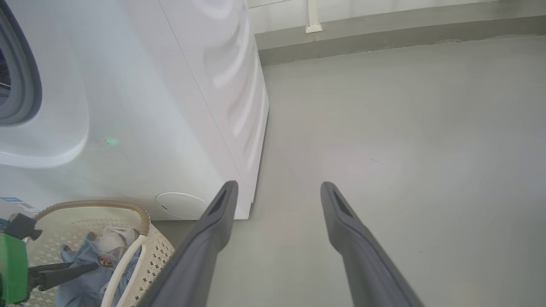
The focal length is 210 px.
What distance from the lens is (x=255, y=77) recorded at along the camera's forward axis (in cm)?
55.5

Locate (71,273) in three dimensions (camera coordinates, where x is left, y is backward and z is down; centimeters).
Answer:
(31.7, -31.6, 16.4)

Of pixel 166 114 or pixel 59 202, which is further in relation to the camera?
pixel 59 202

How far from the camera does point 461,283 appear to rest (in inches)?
12.53

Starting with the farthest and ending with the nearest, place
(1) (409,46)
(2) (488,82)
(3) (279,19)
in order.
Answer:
1. (3) (279,19)
2. (1) (409,46)
3. (2) (488,82)

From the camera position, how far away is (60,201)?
0.44 metres

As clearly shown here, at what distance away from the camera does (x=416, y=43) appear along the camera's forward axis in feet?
2.71

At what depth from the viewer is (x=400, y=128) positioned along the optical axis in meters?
0.56

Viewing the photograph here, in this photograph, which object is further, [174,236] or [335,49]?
[335,49]

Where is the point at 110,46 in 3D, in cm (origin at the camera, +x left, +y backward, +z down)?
(14.6, -18.4, -11.2)

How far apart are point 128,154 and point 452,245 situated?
54.7 cm

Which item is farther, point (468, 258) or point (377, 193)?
point (377, 193)

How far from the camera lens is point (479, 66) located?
671 millimetres

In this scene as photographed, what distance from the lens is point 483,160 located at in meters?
0.45

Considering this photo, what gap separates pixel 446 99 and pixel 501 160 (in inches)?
9.66

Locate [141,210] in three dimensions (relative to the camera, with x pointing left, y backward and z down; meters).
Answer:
(0.217, -0.347, 0.068)

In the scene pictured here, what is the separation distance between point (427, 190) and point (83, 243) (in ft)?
2.20

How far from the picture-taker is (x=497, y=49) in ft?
2.35

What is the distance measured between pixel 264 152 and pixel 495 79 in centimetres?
75.6

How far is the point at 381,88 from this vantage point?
0.69 m

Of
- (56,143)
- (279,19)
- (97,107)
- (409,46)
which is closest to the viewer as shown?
(97,107)

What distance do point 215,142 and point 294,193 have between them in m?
0.25

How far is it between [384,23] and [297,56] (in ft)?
1.29
